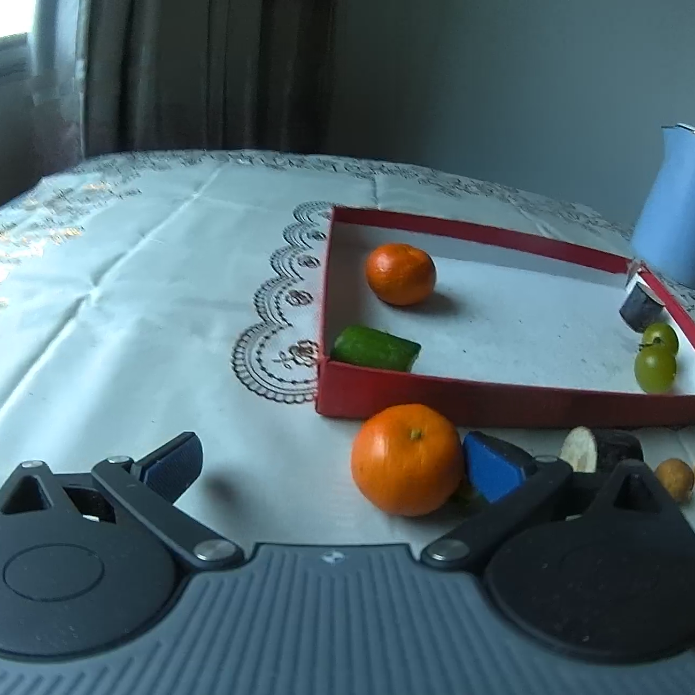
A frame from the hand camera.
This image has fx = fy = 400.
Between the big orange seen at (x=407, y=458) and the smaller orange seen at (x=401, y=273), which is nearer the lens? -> big orange
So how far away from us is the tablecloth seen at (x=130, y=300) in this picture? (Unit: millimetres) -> 234
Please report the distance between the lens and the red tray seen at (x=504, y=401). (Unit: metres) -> 0.166
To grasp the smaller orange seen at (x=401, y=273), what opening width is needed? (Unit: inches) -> 1.8
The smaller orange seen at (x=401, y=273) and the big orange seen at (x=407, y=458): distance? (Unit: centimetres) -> 13.6
